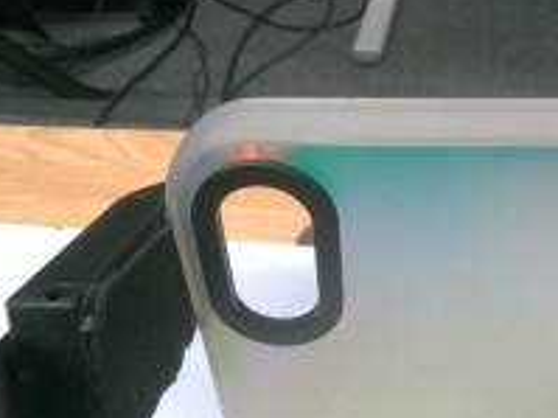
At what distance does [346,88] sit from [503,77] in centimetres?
35.3

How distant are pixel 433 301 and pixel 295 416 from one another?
3.0cm

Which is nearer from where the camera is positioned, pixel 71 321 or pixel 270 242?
pixel 71 321

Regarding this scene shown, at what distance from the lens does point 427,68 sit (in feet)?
4.446

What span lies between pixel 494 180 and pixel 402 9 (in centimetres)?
155.4

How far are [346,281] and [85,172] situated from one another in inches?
13.94

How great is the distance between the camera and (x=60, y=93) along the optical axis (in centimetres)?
151.2

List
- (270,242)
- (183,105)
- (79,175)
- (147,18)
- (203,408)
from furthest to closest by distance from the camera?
(147,18)
(183,105)
(79,175)
(270,242)
(203,408)

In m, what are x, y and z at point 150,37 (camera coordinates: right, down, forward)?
(-0.327, -0.445, 1.624)

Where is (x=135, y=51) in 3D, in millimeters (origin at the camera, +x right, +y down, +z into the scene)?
(-354, -399, 1595)

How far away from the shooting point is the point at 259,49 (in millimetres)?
1514

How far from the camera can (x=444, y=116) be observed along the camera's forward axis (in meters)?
0.065

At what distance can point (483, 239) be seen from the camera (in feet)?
0.232

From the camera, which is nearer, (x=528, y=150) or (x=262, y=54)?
(x=528, y=150)

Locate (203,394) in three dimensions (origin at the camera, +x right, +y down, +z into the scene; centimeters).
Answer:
(-3.1, 7.9, 27.3)

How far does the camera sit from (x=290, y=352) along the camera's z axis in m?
0.085

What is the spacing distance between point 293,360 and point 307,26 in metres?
1.525

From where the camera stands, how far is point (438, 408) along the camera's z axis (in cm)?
8.8

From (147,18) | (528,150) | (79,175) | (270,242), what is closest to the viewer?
(528,150)

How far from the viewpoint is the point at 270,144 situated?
0.068m

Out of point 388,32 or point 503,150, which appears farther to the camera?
point 388,32

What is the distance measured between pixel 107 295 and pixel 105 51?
1635 mm

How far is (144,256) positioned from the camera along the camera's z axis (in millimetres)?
79
